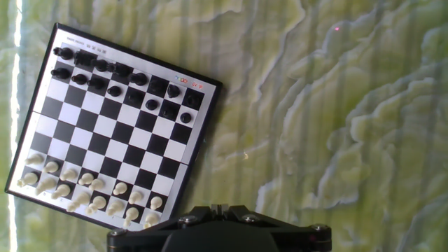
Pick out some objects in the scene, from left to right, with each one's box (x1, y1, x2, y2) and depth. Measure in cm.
- black and white chessboard: [6, 24, 222, 230], 38.5 cm
- white chess piece: [17, 172, 38, 188], 38.3 cm
- white chess piece: [25, 153, 43, 165], 38.4 cm
- white chess piece: [35, 178, 56, 195], 38.2 cm
- white chess piece: [42, 161, 59, 173], 38.2 cm
- black chess piece: [50, 68, 71, 79], 36.6 cm
- white chess piece: [51, 184, 71, 200], 38.2 cm
- black chess piece: [53, 47, 74, 60], 36.8 cm
- white chess piece: [59, 169, 77, 181], 38.2 cm
- white chess piece: [66, 192, 90, 212], 38.7 cm
- black chess piece: [71, 74, 88, 85], 36.8 cm
- white chess piece: [78, 173, 94, 186], 38.1 cm
- white chess piece: [85, 196, 106, 215], 38.6 cm
- white chess piece: [89, 178, 104, 190], 38.4 cm
- white chess piece: [106, 201, 124, 216], 38.8 cm
- white chess piece: [113, 182, 127, 195], 38.4 cm
- white chess piece: [123, 207, 139, 227], 38.9 cm
- white chess piece: [128, 191, 143, 204], 38.9 cm
- white chess piece: [144, 213, 159, 228], 39.3 cm
- white chess piece: [150, 196, 162, 210], 38.8 cm

